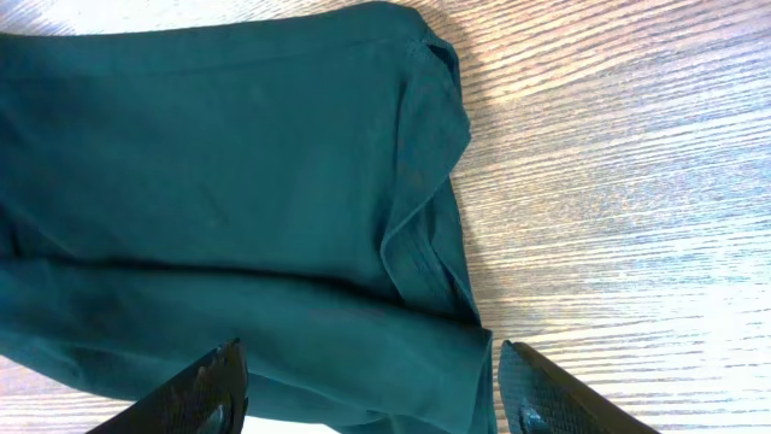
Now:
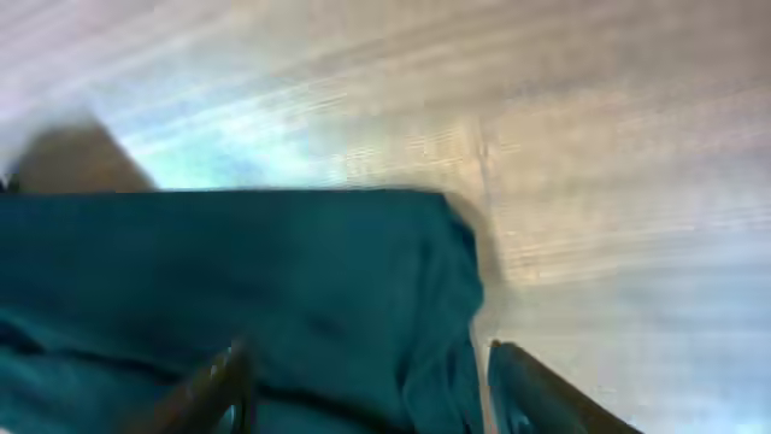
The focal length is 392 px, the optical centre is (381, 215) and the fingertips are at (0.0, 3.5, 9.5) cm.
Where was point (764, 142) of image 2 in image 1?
out of view
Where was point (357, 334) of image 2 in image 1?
[327, 195]
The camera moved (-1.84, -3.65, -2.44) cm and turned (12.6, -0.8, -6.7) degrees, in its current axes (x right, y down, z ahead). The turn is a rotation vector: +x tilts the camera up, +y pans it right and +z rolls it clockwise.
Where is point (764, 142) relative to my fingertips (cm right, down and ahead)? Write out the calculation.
In image 1: out of view, so can't triangulate
Depth: about 18.3 cm
Right of the camera = (x - centre x) * depth / focal length = (764 - 381) * 18.3 / 392 = 17.9 cm
Down from the camera = (y - centre y) * depth / focal length = (142 - 215) * 18.3 / 392 = -3.4 cm
Offset = (right, down, depth) - fingertips = (17.9, -3.4, 18.3) - (0.0, 3.5, 9.5) = (17.9, -6.9, 8.8) cm
If I closed now, would that point be between the fingertips? no
